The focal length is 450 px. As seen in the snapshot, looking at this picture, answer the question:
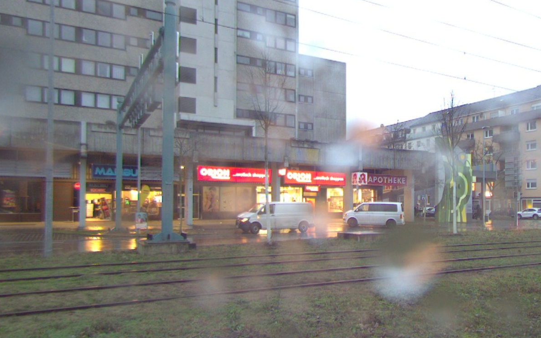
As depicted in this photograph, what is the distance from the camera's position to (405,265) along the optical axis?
933 cm

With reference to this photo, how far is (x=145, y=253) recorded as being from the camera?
40.4 ft

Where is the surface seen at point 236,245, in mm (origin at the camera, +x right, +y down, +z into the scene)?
(-1079, 2451, 15187)

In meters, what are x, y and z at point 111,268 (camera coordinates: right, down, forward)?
(-3.10, 1.91, 9.34)

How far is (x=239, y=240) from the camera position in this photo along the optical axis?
16469 mm

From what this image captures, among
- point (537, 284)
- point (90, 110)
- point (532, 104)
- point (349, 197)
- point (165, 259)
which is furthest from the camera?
point (532, 104)

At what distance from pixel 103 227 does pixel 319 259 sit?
20687mm

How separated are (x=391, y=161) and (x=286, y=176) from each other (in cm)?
1025

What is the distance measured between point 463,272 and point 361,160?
3144 centimetres

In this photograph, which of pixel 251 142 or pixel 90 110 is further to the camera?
pixel 90 110

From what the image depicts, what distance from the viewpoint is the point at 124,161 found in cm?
3358

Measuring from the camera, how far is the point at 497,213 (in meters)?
51.3

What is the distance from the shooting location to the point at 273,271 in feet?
28.8

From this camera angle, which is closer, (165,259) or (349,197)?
(165,259)

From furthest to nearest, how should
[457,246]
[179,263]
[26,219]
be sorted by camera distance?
[26,219], [457,246], [179,263]

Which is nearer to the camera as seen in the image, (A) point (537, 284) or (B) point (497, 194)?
(A) point (537, 284)

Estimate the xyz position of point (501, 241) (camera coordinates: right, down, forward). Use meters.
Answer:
(8.20, 2.48, 14.98)

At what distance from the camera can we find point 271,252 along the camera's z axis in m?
12.2

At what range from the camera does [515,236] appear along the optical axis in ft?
56.4

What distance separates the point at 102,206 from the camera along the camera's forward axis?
38.6 meters

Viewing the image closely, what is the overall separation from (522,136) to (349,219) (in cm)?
4392

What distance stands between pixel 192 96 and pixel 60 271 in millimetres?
36771

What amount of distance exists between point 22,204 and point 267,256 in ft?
114
